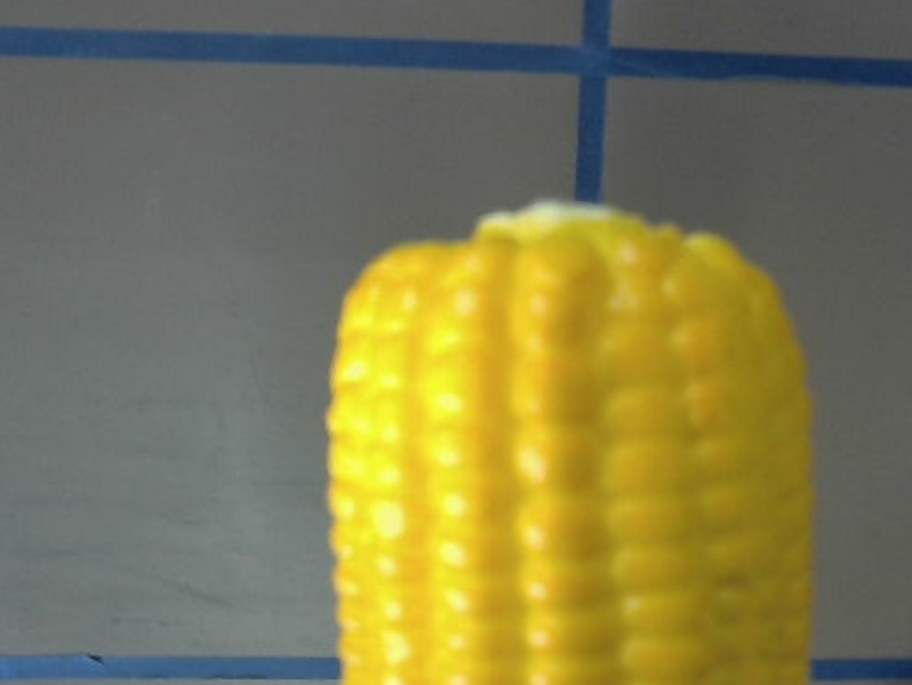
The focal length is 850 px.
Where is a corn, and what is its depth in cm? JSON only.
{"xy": [573, 493], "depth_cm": 8.6}
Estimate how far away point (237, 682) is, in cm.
34.3
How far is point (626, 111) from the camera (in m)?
0.30
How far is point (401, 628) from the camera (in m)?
0.09
